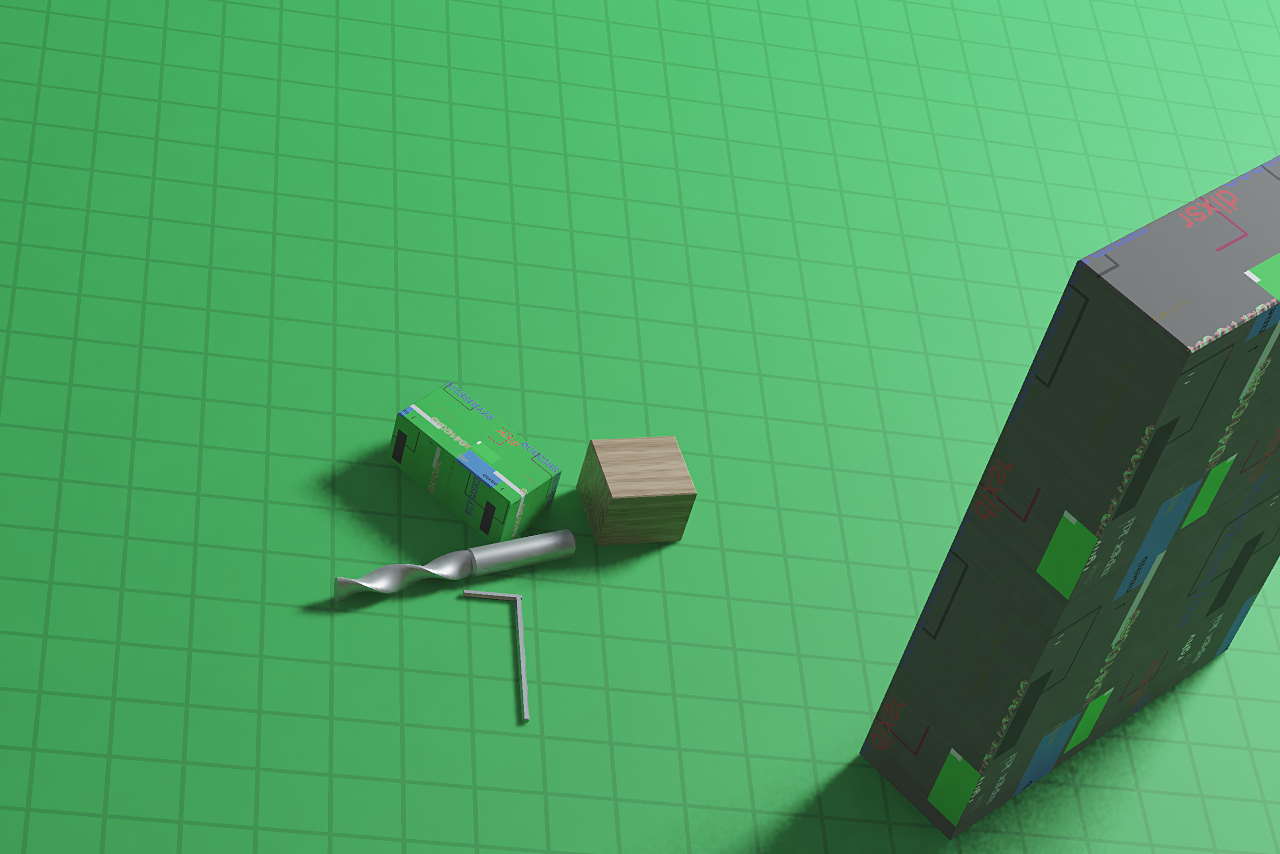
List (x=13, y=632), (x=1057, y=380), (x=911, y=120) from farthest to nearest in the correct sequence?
(x=911, y=120), (x=13, y=632), (x=1057, y=380)

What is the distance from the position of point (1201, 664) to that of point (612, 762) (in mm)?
286

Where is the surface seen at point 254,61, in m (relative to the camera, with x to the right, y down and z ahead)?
(-0.193, -0.183, 1.445)

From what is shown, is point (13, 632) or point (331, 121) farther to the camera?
point (331, 121)

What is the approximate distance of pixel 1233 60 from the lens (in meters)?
1.645

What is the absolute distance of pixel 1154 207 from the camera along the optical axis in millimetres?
1529

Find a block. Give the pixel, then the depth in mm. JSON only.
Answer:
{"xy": [635, 490], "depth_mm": 1247}

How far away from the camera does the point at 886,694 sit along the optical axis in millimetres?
1184

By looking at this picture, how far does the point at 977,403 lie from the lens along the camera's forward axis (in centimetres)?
138.6

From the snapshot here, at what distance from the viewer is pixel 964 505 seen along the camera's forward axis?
133.4cm

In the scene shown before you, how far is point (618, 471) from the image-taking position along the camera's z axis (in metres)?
1.253

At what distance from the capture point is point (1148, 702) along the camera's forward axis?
126.8 cm

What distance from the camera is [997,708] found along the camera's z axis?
3.731ft

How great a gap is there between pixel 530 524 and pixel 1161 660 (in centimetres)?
27.8

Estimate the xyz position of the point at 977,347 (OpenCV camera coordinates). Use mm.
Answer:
(165, -39, 1415)

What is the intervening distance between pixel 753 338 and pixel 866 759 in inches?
10.01

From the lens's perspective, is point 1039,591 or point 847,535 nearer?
point 1039,591

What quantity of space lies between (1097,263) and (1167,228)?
0.131 ft
